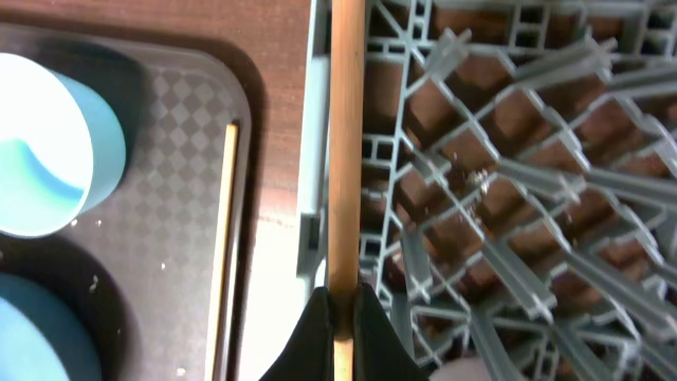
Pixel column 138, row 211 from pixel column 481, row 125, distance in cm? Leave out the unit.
26.6
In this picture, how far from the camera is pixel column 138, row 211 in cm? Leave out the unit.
27.5
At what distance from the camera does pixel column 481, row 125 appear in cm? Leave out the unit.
22.2
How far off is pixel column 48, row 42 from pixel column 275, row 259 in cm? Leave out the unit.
24.1
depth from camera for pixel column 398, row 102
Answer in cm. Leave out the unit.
22.9
